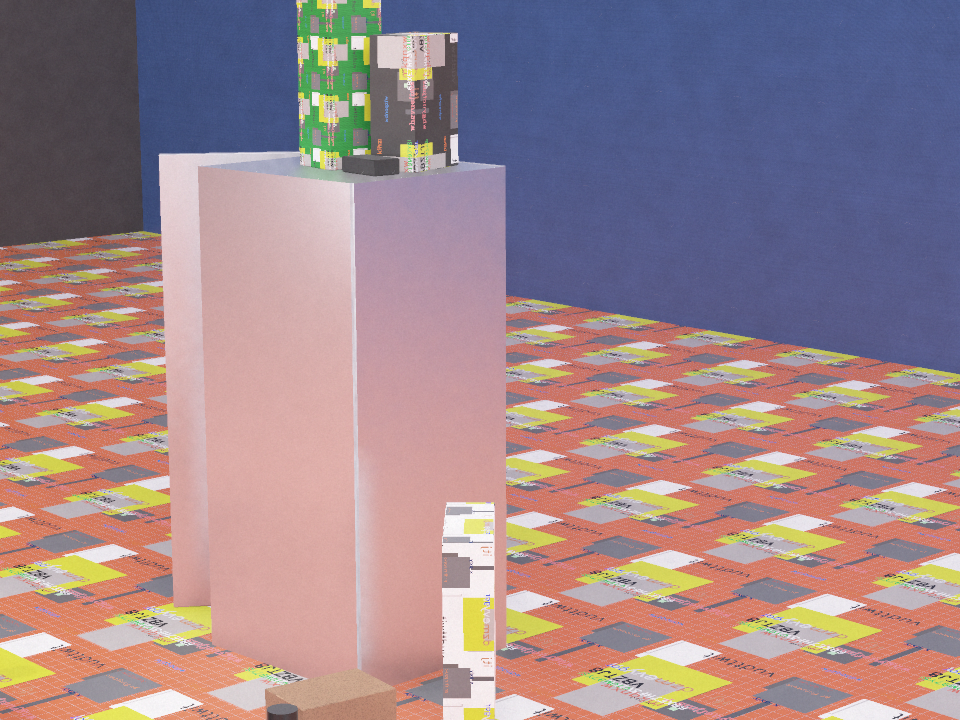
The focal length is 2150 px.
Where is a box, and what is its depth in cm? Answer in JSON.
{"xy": [468, 611], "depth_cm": 226.9}
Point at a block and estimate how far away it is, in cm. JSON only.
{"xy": [371, 165], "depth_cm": 242.0}
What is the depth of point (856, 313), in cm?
442.2
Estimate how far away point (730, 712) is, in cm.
240.9
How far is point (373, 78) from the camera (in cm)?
246.0
